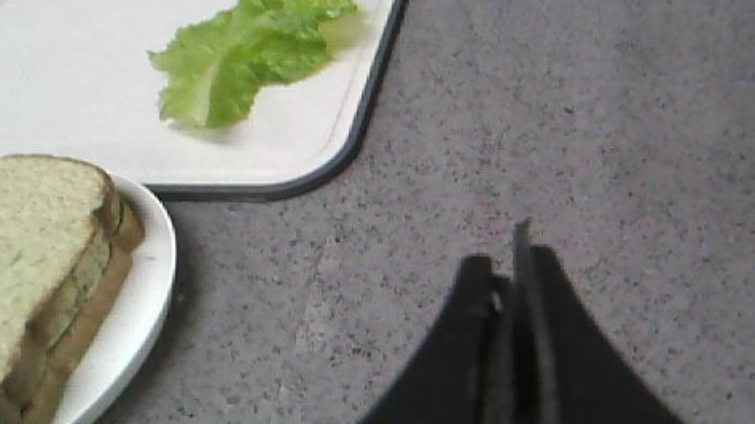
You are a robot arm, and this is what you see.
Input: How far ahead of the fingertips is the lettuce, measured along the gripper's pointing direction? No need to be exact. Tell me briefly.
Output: Around 0.38 m forward.
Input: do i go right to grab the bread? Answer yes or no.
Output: No.
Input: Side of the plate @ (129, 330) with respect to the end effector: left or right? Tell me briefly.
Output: Looks like left.
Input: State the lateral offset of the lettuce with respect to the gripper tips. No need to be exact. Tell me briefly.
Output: 0.15 m left.
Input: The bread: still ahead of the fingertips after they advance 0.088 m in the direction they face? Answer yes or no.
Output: Yes.
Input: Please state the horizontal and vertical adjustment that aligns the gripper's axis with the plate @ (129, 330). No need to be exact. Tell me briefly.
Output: You'd move 0.17 m left and 0.15 m down.
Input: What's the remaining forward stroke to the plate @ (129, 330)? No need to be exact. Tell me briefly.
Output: Looks like 0.20 m.
